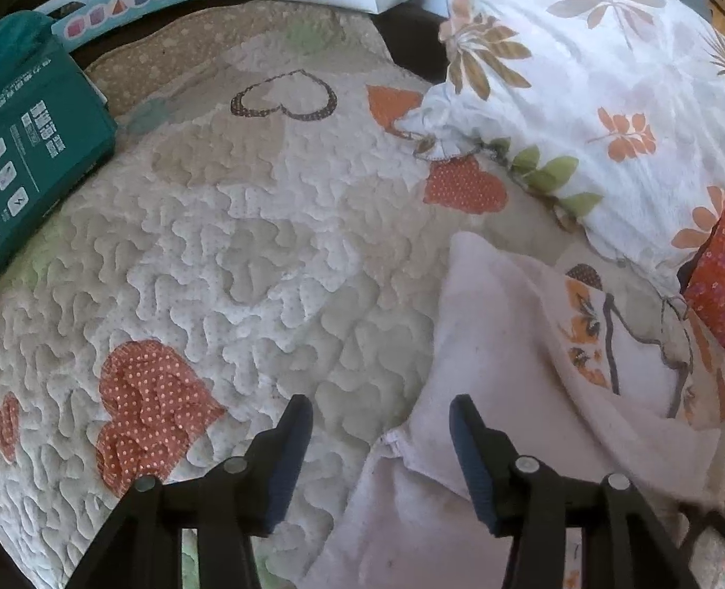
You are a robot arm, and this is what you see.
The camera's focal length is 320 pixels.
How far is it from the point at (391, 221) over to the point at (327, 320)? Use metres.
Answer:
0.097 metres
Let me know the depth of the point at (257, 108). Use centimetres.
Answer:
26.6 centimetres
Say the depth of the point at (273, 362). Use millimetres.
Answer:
173 millimetres
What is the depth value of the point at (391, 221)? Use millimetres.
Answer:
241 millimetres
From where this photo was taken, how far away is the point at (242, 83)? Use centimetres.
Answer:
28.3 centimetres
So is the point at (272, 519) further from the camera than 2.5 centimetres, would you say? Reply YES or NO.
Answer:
YES
